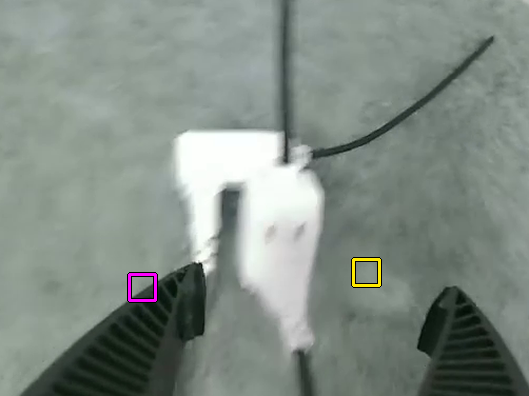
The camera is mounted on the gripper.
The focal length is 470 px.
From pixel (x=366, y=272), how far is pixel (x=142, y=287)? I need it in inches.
4.1 inches.
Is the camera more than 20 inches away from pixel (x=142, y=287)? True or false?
False.
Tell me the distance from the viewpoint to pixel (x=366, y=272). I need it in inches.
9.0 inches.
